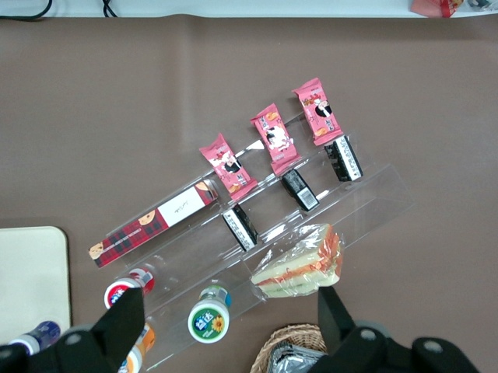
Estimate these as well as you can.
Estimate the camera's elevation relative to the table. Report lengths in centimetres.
63.7
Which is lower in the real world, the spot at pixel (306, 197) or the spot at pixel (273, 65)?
spot at pixel (273, 65)
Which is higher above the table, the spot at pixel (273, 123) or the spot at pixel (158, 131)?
spot at pixel (273, 123)
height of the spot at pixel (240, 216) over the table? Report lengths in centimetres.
13.5
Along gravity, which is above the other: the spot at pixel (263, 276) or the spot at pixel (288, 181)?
spot at pixel (263, 276)
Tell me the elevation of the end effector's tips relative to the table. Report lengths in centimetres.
48.1
